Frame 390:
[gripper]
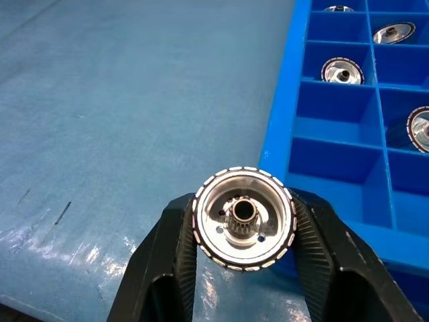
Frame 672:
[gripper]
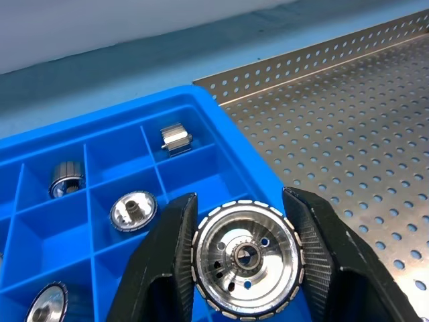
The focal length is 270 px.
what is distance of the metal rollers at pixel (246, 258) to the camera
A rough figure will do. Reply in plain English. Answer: As far as I can tell, the metal rollers at pixel (246, 258) are 9 centimetres from the camera.
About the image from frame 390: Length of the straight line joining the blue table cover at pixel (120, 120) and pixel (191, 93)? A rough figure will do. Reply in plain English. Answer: Measured in 3D, the distance from the blue table cover at pixel (120, 120) to pixel (191, 93) is 7 centimetres.
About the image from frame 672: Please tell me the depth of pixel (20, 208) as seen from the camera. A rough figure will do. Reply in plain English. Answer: The camera sees pixel (20, 208) at a depth of 20 centimetres.
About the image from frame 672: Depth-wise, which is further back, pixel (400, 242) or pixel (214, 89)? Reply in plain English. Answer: Of pixel (400, 242) and pixel (214, 89), the more remote from the camera is pixel (214, 89).
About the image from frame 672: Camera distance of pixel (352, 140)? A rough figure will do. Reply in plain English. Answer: The camera is separated from pixel (352, 140) by 28 centimetres.
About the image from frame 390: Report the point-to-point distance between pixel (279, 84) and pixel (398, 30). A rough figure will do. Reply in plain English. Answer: The 3D distance between pixel (279, 84) and pixel (398, 30) comes to 15 centimetres.
